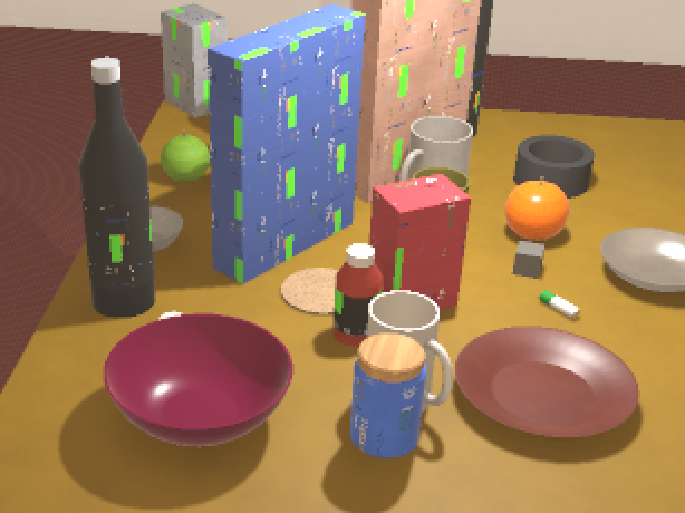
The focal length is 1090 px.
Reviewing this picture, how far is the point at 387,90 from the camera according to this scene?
1455 millimetres

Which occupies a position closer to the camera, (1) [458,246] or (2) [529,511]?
(2) [529,511]

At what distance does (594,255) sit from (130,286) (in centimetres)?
59.6

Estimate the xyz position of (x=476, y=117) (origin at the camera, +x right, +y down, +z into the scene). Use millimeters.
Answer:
(203, -212, 1703)

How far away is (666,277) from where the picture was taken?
138.7cm

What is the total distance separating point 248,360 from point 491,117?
785 mm

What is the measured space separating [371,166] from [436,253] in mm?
274

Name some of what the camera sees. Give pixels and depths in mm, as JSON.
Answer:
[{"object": "box", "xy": [413, 52], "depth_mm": 1459}, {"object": "bottle", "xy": [117, 204], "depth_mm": 1186}]

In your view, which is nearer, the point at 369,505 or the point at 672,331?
the point at 369,505

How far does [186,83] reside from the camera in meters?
1.732

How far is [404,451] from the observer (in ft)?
3.537

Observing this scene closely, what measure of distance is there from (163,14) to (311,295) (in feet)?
2.077

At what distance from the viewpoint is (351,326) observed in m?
1.226

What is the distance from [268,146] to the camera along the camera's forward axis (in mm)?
1276

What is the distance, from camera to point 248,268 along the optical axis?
4.377ft

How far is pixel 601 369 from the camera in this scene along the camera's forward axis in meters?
1.205

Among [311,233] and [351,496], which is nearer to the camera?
[351,496]

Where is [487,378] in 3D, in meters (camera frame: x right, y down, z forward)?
(0.155, 0.131, 1.192)
